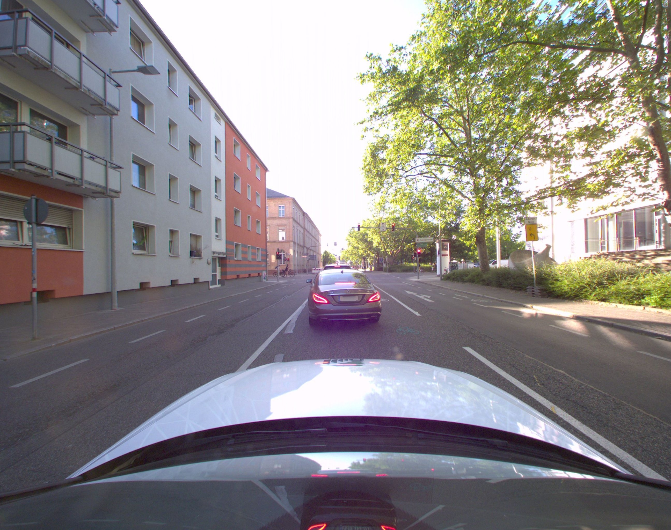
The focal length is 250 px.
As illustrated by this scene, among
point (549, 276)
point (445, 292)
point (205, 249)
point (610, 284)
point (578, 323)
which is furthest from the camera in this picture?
point (205, 249)

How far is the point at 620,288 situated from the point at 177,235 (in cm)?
1819

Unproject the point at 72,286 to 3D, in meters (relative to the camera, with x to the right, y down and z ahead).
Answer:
(-8.41, 0.71, 7.90)

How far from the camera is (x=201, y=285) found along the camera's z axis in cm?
1535

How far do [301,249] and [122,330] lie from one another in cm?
4806

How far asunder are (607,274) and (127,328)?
15.9 meters

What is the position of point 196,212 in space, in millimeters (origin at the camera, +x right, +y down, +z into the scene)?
(-8385, -2924, 14679)

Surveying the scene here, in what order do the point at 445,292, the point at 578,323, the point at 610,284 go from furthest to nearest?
the point at 445,292
the point at 610,284
the point at 578,323

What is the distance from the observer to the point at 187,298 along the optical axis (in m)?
12.3

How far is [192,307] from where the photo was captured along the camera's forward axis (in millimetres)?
10328

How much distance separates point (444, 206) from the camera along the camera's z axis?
20142mm

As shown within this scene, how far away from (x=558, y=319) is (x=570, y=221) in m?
24.2

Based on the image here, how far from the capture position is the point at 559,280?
10.1 metres

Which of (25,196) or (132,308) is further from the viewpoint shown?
(132,308)

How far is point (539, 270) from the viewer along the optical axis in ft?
37.5

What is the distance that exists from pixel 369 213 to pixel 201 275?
120ft

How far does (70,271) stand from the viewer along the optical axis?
7832 millimetres

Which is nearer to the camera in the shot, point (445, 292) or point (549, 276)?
point (549, 276)

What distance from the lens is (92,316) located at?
804cm

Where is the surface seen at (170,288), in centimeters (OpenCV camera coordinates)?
(-857, 123, 1268)

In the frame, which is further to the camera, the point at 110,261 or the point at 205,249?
the point at 205,249

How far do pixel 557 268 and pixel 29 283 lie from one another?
1811 cm

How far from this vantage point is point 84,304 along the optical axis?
332 inches
